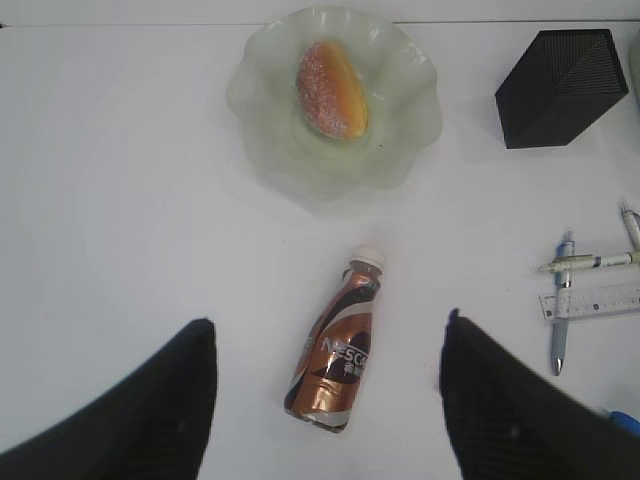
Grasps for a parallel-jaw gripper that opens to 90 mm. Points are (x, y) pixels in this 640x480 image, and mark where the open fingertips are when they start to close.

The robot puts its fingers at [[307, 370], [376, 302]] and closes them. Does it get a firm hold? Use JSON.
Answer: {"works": false, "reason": "too_narrow"}

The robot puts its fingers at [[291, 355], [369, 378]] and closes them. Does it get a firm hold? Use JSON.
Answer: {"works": true}

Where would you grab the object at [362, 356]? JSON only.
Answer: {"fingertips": [[304, 316], [381, 345]]}

